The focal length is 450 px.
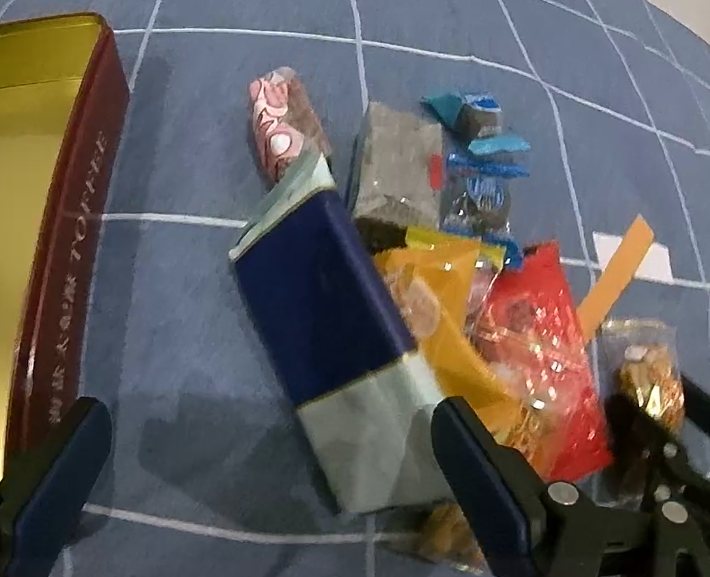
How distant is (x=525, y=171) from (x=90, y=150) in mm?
201

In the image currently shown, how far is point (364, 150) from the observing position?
17.9 centimetres

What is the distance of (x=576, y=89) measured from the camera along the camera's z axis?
26.9cm

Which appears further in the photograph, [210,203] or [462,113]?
[462,113]

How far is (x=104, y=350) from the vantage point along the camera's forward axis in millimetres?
156

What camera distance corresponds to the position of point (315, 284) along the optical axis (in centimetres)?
14.4

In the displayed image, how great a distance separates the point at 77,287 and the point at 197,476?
0.086m

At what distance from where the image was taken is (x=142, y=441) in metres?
0.149

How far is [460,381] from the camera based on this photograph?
0.481 ft

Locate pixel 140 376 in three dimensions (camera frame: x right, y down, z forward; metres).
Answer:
(-0.082, 0.035, 0.156)

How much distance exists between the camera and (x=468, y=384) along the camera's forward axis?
14.7 centimetres

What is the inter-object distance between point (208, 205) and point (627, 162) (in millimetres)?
271

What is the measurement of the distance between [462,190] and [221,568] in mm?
189

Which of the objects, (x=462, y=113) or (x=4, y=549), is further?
(x=462, y=113)

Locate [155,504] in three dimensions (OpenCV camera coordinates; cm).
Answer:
(-7.2, 8.3, 14.3)

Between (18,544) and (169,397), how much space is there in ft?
0.356

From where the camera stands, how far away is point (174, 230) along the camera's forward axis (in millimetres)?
177

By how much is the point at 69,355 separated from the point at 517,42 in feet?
1.080

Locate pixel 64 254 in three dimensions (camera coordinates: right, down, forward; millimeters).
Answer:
(-102, -12, 133)

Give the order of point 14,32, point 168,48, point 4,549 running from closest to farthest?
point 4,549, point 14,32, point 168,48

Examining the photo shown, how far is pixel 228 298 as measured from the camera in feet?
0.570

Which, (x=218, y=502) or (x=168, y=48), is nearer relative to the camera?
(x=218, y=502)

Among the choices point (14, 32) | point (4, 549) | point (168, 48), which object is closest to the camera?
point (4, 549)
